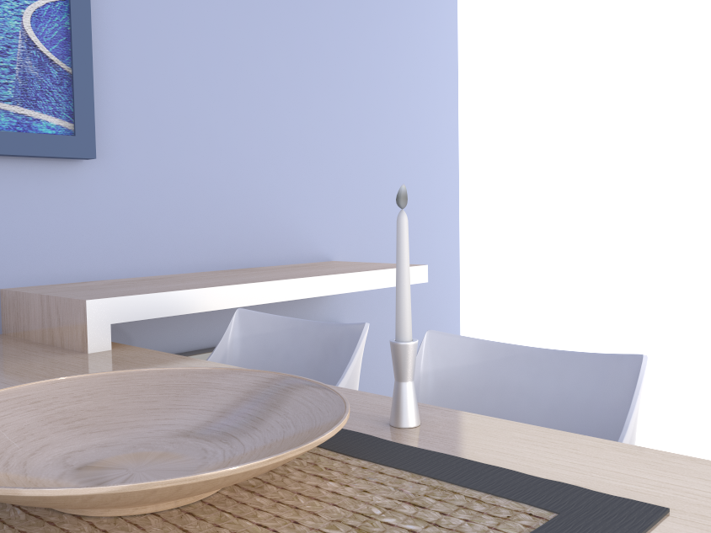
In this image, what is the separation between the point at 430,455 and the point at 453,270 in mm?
2668

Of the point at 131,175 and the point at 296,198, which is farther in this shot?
the point at 296,198

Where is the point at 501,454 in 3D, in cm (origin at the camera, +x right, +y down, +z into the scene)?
(18, 24, 95)

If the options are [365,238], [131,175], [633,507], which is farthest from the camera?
[365,238]

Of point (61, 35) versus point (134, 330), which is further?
point (134, 330)

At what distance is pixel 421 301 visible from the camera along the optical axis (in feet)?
11.1

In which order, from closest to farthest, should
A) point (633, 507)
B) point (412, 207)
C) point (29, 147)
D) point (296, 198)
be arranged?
point (633, 507)
point (29, 147)
point (296, 198)
point (412, 207)

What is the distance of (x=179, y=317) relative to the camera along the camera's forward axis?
2415mm

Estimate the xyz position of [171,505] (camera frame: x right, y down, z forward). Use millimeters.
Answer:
(-191, 248, 775)

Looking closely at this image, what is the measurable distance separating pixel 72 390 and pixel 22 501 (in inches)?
16.0

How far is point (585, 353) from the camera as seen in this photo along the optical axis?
4.33ft

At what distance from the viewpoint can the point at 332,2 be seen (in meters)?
2.89

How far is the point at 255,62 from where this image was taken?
8.58 feet

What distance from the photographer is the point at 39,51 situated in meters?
1.97

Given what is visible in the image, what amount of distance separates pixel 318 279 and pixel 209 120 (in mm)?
689

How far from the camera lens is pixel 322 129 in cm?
288

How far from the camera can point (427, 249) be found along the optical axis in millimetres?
3411

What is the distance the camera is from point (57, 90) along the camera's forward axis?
79.2 inches

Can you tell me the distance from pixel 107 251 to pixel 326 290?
66 cm

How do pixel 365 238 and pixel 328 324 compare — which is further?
pixel 365 238

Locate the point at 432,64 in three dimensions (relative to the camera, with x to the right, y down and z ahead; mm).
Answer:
(350, -919, 3391)

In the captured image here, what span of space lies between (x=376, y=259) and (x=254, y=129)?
82 centimetres

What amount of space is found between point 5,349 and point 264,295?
2.20 ft
